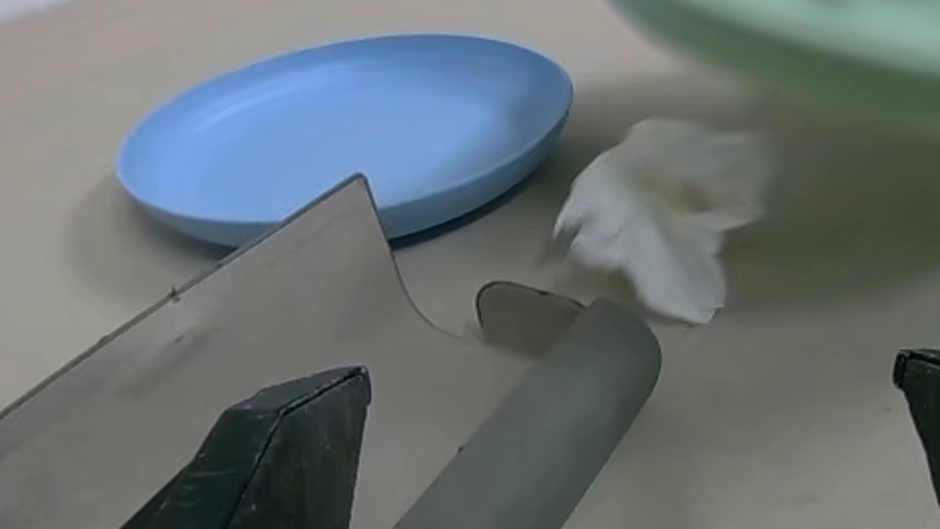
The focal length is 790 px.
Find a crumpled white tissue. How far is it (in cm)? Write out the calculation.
Position in the image: (663, 216)
Opposite edges: (584, 171), (728, 231)
Apparent span = √((728 - 584)² + (231 - 171)²) = 156 px
True span ≈ 5.2 cm
Distance = focal length × true span / apparent span = 790 × 5.2 / 156 = 26.3 cm
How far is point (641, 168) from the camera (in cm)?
26.8
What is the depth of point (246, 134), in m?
0.364
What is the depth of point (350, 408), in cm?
9.7
